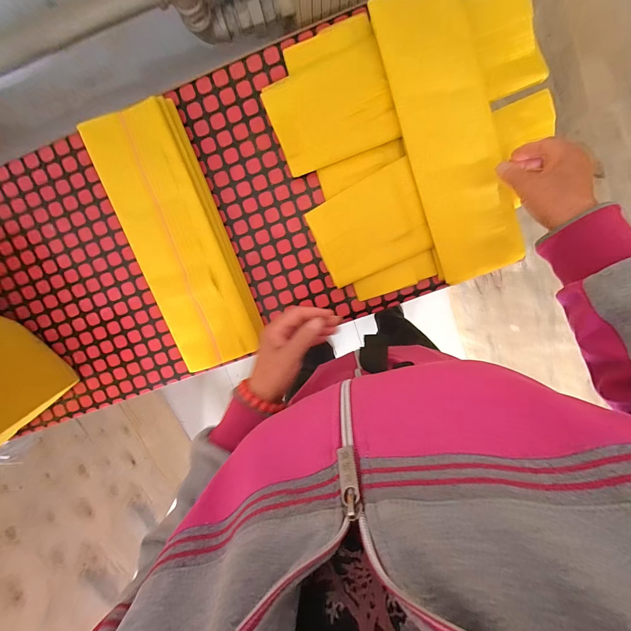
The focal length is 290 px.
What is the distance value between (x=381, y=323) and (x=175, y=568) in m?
1.003

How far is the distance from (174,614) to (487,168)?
52.5 centimetres

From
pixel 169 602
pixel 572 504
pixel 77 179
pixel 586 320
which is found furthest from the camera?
pixel 77 179

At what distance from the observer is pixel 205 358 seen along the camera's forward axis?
44.0cm

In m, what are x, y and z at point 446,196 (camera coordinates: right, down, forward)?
(0.180, -0.163, 0.402)

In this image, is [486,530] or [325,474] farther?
[325,474]

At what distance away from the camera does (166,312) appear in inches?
17.32

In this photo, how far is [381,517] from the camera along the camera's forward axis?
15.1cm

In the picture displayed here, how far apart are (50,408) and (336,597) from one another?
0.576 meters

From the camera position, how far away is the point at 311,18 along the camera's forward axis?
44.3cm

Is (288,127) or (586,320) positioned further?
(288,127)

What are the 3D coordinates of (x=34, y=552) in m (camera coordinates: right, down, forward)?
(-0.608, 0.513, 0.633)

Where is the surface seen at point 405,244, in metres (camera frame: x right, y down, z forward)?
(0.132, -0.104, 0.426)

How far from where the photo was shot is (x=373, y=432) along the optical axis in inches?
7.61

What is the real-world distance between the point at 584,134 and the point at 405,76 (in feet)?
1.277

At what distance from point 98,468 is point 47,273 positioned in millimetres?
677

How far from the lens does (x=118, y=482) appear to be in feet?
2.950

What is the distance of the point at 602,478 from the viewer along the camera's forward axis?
131 mm

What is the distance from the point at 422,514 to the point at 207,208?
0.432 meters

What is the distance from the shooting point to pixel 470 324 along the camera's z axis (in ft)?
3.674

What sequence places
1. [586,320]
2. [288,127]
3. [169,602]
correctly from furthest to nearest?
[288,127] > [586,320] > [169,602]

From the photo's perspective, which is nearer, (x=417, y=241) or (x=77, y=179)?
(x=417, y=241)

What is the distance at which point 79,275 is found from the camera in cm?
48.1
